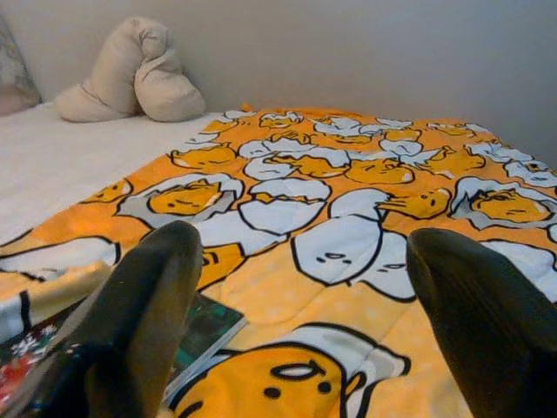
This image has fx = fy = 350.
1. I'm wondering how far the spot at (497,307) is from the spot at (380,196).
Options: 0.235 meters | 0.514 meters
0.514 meters
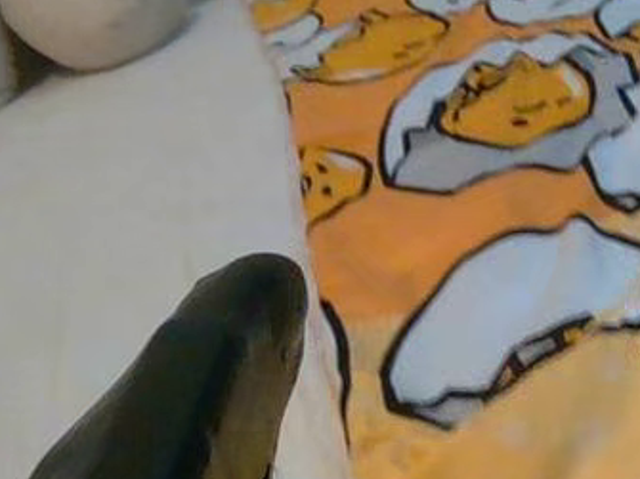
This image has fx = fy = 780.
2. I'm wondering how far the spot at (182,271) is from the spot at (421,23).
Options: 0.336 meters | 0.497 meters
0.336 meters
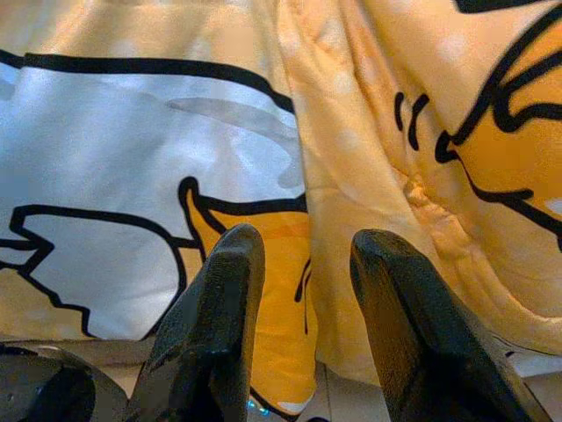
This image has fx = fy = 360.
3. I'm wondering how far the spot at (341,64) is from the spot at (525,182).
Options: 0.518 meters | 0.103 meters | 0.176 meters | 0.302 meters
0.103 meters
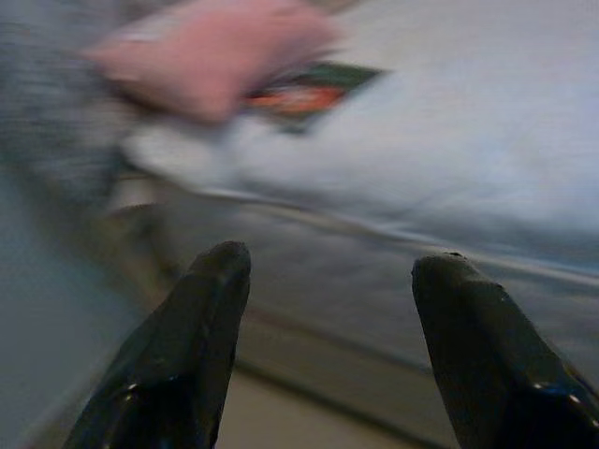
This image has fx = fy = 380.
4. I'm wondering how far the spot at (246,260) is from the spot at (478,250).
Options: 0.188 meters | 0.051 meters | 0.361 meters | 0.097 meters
0.361 meters
